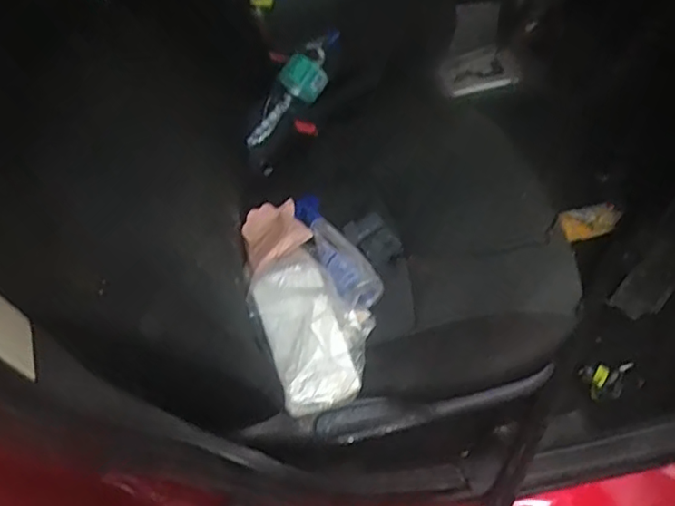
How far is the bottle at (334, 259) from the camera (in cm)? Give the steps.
Endpoints: (301, 198), (373, 305)
Physical size ≈ 20.5 cm
Size in the image = √((373 - 301)² + (305 - 198)²) = 129 px
Focal length ≈ 590 px
Distance from the camera = focal length × physical size / size in the image = 590 × 20.5 / 129 = 93.8 cm
